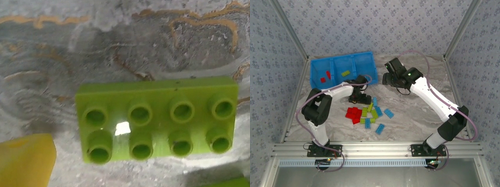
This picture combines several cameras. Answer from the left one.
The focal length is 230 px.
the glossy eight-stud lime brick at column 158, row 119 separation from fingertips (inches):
0.5
